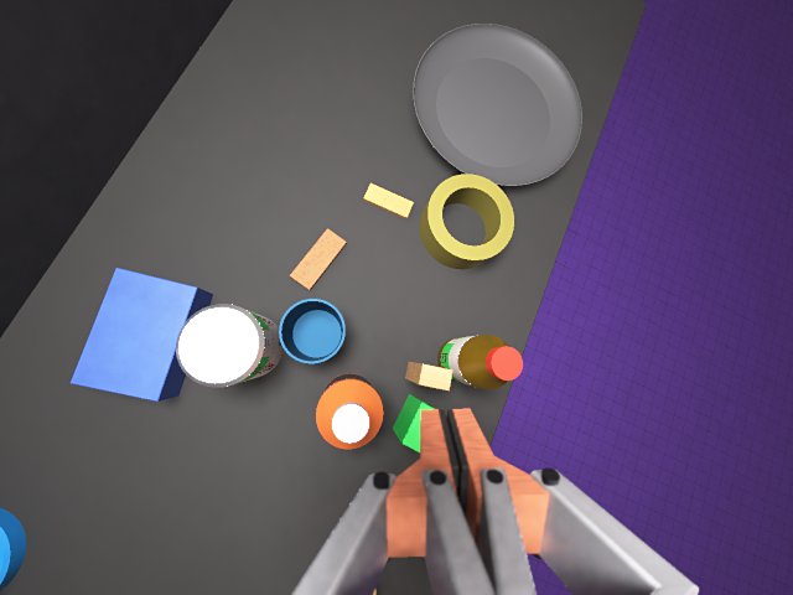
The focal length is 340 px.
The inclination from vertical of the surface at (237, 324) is 90 deg.
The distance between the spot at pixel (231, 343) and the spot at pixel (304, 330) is 11.5 cm.
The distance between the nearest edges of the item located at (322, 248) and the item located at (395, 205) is 6.2 cm.
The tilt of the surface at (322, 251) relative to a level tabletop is 0 deg.
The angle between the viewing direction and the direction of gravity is 12 deg.
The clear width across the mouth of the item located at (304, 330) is 6.2 cm.
